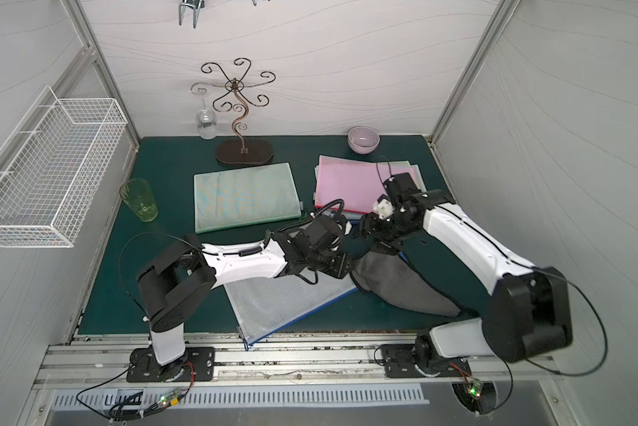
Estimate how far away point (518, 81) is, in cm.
86.3
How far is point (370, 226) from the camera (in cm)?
75.8
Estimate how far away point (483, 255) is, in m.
0.489
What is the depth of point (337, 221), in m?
0.759
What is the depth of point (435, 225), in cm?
58.5
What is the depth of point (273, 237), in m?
0.636
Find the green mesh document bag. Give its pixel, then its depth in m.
(256, 196), 1.035 m
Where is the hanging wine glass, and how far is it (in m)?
(206, 119), 0.980 m
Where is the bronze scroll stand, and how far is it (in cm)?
(240, 151), 117.7 cm
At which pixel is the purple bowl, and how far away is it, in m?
(362, 139), 1.197 m
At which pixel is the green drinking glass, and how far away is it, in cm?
(137, 193), 96.3 cm
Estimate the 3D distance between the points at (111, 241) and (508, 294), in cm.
99.6
